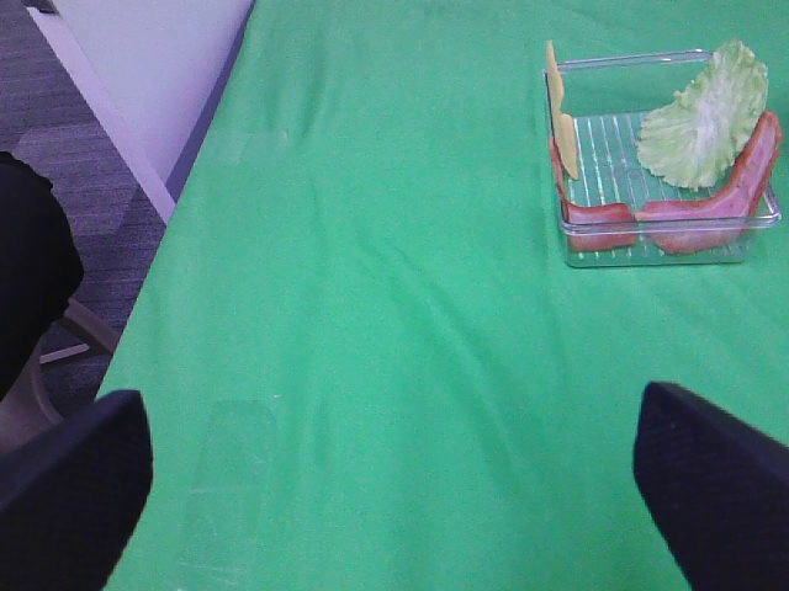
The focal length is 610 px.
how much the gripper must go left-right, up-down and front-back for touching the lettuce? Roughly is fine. right by 0.24m / up by 0.00m / forward by 0.37m
